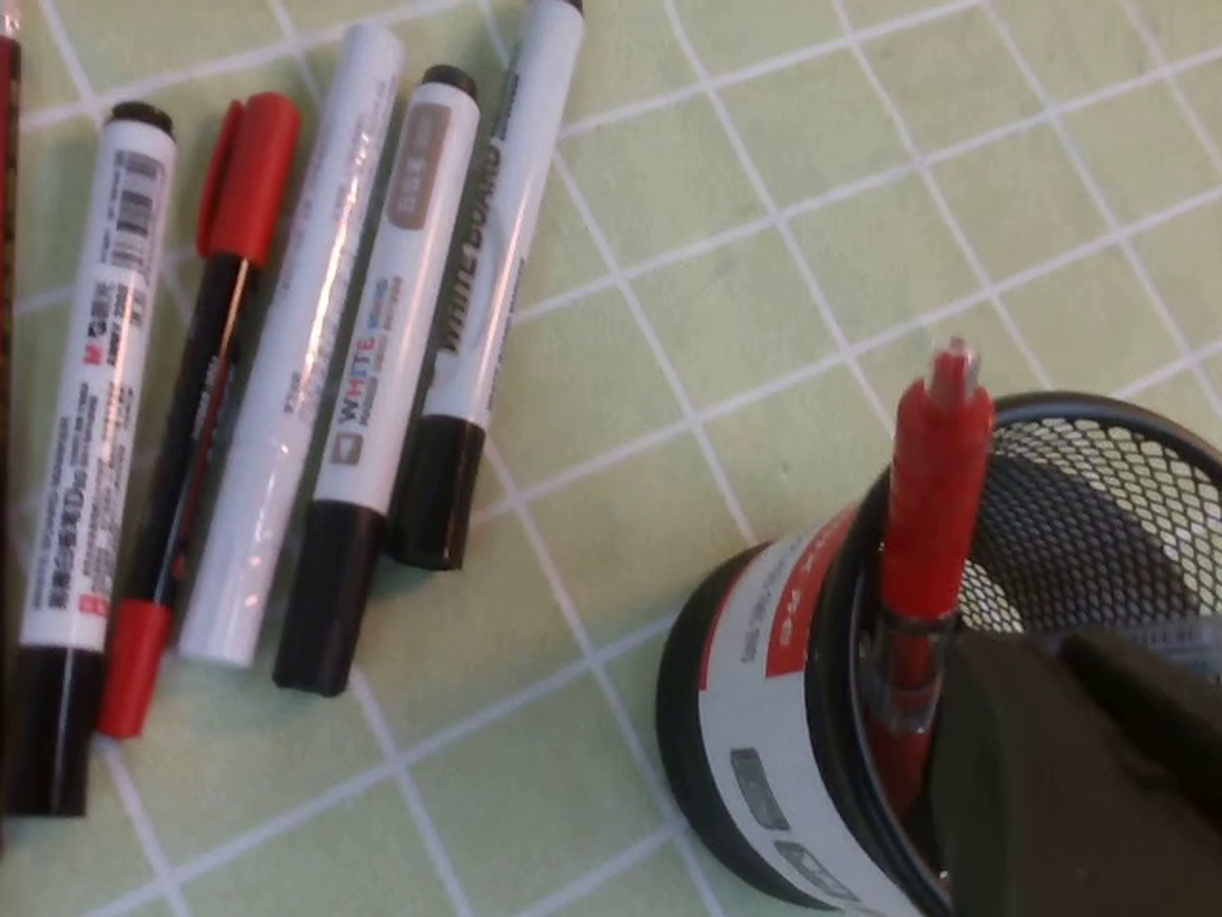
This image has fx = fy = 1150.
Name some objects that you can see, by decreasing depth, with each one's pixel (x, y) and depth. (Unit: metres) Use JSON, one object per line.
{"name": "red pen", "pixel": [249, 170], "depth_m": 0.250}
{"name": "white marker", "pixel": [438, 486], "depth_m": 0.241}
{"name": "white marker", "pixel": [348, 509], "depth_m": 0.234}
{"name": "white marker", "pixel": [266, 459], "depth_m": 0.233}
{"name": "black mesh pen holder", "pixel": [1096, 511], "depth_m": 0.214}
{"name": "white marker", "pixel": [60, 660], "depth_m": 0.214}

